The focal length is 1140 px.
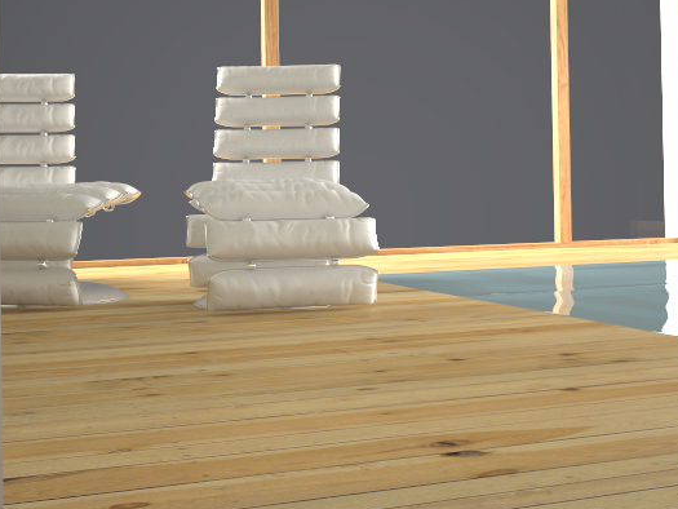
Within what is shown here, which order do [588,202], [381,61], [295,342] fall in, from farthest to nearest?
[588,202] > [381,61] > [295,342]

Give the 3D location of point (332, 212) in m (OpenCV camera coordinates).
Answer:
(-0.02, -0.14, 3.85)

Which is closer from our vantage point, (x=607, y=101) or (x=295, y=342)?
(x=295, y=342)

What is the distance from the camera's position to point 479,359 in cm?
268

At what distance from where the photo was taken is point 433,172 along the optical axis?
670 cm

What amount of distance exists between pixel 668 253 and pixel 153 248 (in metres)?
2.81

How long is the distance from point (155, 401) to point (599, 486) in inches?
38.6

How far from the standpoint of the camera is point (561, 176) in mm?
6997

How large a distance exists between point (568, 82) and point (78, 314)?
414 centimetres

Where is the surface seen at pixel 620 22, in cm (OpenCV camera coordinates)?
(178, -147, 713)

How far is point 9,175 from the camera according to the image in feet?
17.3

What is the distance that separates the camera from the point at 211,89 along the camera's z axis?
6182 millimetres

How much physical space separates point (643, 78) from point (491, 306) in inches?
154

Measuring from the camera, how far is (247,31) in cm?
624

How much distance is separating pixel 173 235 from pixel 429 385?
3957 mm

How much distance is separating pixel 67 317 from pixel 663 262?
10.2 feet

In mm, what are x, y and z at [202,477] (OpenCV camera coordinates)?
(-194, 315, 1661)

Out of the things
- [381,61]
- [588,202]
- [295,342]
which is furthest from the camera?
[588,202]

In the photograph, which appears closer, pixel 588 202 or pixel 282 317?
pixel 282 317

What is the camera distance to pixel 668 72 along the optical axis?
7.28 metres

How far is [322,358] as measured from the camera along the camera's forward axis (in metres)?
2.75

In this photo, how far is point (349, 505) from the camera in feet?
4.93

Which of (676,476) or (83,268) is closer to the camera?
(676,476)
